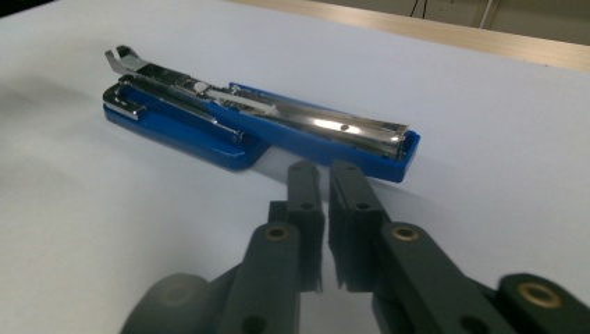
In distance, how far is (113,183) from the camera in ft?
0.580

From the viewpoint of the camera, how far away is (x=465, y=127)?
19.0 centimetres

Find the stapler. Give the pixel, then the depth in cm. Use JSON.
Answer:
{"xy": [260, 125], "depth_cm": 15.7}

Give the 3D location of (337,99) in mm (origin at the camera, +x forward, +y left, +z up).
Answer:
(220, -31, 49)

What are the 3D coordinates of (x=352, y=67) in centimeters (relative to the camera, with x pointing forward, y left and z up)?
(24.9, -4.8, 8.2)

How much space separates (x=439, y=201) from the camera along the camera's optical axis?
15.3cm

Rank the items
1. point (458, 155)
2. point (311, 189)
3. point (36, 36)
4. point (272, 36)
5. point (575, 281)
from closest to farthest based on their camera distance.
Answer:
point (311, 189)
point (575, 281)
point (458, 155)
point (272, 36)
point (36, 36)

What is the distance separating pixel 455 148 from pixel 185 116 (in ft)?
0.541

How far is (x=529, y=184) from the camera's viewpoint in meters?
0.156

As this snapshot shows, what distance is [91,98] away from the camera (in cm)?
24.4

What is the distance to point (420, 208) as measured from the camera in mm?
151

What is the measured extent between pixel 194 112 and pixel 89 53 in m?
0.205

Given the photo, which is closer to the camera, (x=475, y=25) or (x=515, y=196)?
(x=515, y=196)

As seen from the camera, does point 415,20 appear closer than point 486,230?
No

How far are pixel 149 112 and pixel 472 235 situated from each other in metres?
0.203

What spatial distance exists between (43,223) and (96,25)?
11.63 inches

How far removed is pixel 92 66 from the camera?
0.928 ft

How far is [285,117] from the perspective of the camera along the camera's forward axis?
0.505ft
